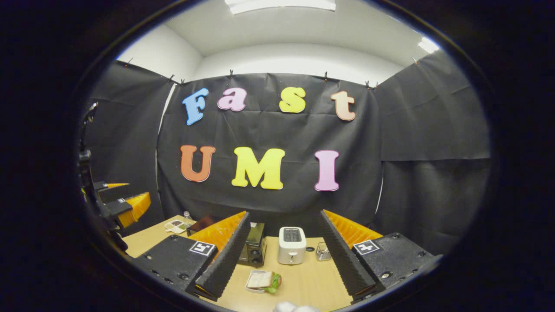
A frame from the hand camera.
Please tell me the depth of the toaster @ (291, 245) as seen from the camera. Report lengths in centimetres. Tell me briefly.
46.5 cm from the camera.

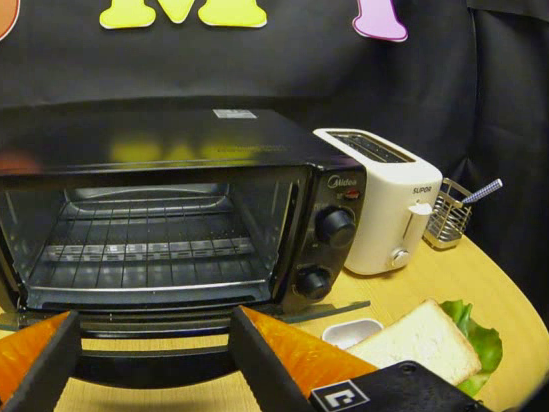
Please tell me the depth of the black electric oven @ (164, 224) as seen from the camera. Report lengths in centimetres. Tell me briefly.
39.5 cm from the camera.

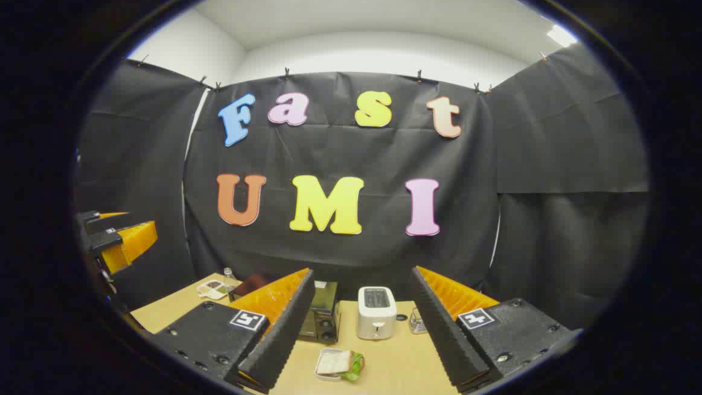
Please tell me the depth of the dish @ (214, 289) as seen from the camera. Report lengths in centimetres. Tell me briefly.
61.1 cm from the camera.

